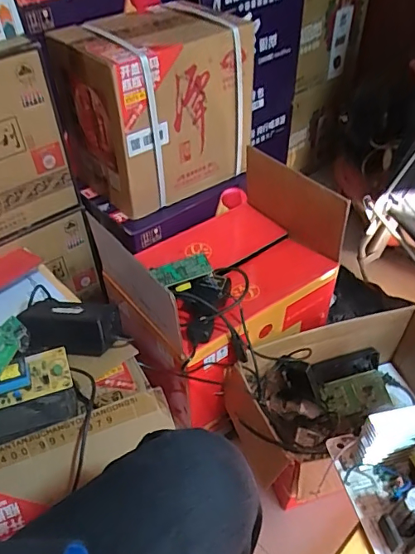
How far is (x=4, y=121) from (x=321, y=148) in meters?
1.188

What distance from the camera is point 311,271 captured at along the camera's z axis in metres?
0.940

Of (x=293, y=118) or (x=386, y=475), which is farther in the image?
(x=293, y=118)

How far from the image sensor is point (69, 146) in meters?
1.020

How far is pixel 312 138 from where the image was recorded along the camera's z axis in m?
1.625

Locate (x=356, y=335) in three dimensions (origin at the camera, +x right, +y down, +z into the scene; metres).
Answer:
(0.301, 0.121, 0.946)

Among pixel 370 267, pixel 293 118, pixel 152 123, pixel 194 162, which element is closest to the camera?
pixel 152 123

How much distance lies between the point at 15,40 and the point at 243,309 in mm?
575

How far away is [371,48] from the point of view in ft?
4.997

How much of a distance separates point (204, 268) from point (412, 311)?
0.436m

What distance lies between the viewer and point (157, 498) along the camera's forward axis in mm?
308

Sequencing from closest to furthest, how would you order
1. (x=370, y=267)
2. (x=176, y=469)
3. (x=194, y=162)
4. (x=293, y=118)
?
(x=176, y=469)
(x=194, y=162)
(x=370, y=267)
(x=293, y=118)

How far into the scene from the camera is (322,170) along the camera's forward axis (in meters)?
1.818

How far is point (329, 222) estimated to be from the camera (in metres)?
0.930

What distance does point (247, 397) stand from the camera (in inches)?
31.75

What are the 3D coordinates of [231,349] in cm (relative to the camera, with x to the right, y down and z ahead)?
(4.4, 13.4, 84.5)

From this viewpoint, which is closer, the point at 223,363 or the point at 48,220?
the point at 223,363

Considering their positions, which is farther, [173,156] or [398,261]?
[398,261]

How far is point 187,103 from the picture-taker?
92.1 cm

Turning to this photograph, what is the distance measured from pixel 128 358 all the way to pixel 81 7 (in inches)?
24.83

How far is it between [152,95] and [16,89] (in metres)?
0.224

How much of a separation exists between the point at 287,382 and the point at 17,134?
0.691 m

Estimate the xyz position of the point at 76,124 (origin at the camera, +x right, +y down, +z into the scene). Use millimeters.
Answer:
(-254, -289, 968)
